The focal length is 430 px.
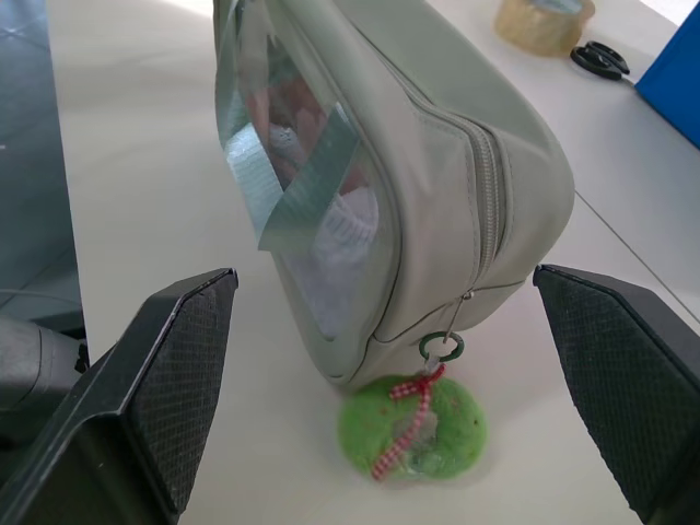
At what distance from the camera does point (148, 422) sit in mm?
60

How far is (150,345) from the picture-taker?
0.064m

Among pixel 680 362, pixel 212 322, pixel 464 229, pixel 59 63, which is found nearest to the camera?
pixel 680 362

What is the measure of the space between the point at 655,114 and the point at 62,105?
61.8 cm

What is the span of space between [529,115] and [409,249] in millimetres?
76

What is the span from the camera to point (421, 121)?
14.3 centimetres

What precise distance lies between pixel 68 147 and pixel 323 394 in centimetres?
29.1

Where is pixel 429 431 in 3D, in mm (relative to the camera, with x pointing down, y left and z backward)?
(90, -46, -228)

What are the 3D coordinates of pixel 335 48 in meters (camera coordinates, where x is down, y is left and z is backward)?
(-0.073, 0.003, -0.147)

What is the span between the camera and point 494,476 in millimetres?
216

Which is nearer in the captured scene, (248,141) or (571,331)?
(571,331)

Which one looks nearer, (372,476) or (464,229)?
(464,229)

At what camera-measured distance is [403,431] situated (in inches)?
8.95

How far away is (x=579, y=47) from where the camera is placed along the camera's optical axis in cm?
54.2

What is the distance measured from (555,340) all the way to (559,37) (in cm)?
55.8

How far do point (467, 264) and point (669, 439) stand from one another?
9.4cm

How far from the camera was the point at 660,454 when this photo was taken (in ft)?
0.205

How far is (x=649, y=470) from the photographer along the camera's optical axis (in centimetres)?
6.4

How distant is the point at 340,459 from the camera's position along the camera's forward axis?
0.219m

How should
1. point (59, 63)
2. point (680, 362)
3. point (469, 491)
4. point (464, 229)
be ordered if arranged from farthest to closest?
point (59, 63), point (469, 491), point (464, 229), point (680, 362)

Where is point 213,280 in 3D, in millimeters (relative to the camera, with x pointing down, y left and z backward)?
(4, 27, -90)
